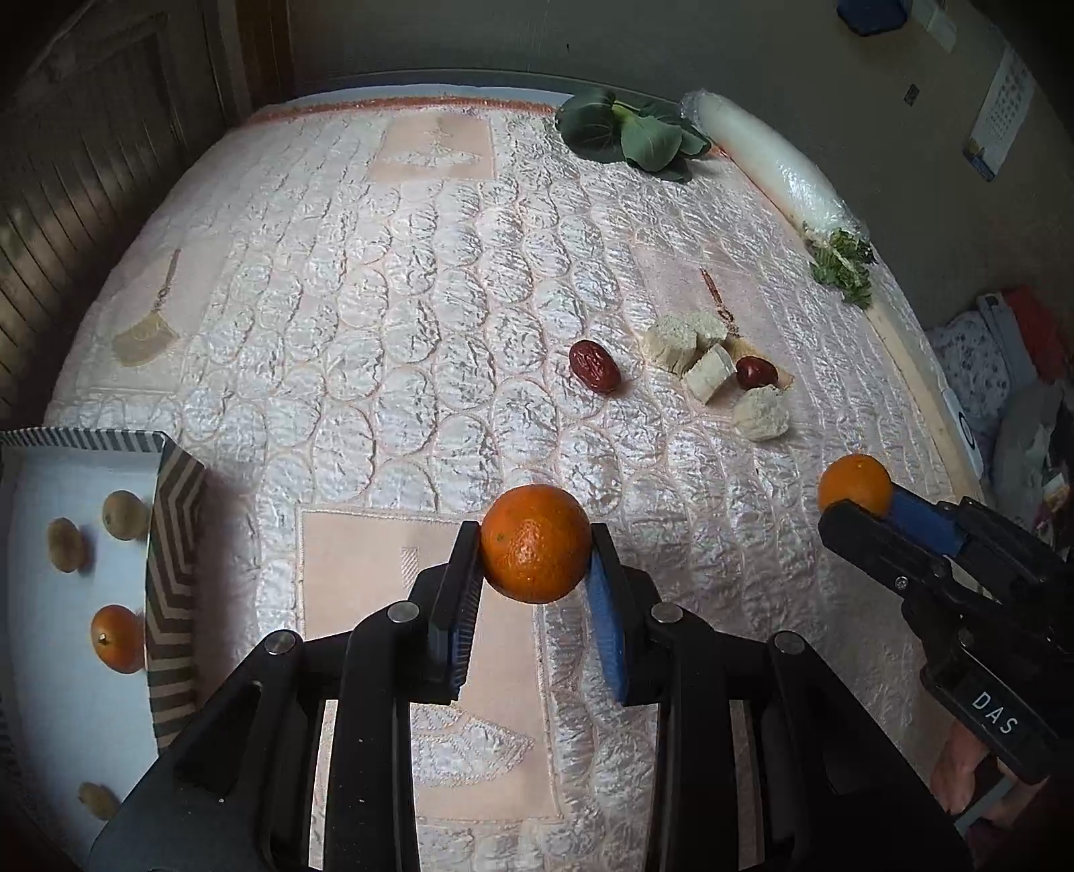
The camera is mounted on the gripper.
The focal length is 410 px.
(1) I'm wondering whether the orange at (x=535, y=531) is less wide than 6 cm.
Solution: yes
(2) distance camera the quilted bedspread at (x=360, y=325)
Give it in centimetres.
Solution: 19.7 cm
